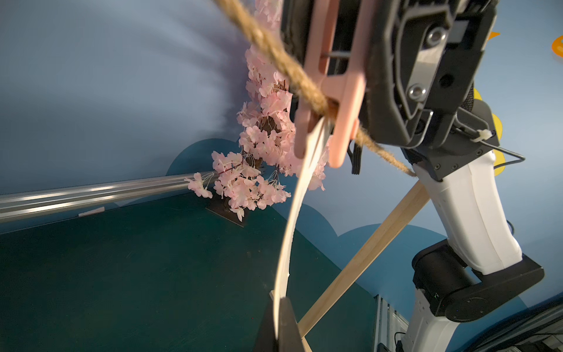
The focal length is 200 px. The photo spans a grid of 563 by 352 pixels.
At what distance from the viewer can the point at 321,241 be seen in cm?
79.2

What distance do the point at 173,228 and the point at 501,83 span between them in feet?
2.863

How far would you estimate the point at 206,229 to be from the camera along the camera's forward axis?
569 mm

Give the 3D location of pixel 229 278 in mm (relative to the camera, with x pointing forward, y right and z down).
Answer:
(492, -122, 214)

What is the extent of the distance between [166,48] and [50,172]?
304 mm

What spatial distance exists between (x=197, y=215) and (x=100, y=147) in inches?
10.83

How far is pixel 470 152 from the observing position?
0.211m

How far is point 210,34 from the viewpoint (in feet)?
1.341

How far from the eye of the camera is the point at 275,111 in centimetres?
47.3

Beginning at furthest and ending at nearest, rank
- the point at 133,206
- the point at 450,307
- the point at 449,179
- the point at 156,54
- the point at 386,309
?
the point at 386,309
the point at 133,206
the point at 156,54
the point at 450,307
the point at 449,179

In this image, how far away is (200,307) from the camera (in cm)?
41.0

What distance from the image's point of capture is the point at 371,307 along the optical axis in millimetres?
687

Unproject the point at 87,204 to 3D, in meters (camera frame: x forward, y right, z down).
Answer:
(0.394, -0.384, 0.032)

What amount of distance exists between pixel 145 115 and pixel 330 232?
678 millimetres

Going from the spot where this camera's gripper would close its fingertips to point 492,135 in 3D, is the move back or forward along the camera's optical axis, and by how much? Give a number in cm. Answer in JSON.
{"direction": "forward", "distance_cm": 11.6}

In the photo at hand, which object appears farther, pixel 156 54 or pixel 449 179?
pixel 156 54

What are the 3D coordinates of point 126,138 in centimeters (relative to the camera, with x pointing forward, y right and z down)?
(42.3, -32.6, -9.8)

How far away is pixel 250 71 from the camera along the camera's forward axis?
446mm

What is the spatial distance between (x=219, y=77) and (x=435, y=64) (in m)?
0.496

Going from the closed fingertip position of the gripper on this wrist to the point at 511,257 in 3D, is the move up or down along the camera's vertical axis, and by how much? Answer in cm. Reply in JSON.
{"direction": "down", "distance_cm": 3.0}

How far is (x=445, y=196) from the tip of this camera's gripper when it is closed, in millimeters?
240

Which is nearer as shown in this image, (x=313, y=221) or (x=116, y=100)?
(x=116, y=100)

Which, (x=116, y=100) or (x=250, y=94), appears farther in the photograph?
(x=250, y=94)

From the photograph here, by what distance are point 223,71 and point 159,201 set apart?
374 millimetres

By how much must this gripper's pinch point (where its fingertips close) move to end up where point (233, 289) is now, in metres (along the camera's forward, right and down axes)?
(0.382, -0.109, 0.180)

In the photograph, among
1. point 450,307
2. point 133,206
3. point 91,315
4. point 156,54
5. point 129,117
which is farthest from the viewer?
point 133,206

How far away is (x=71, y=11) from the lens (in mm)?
270
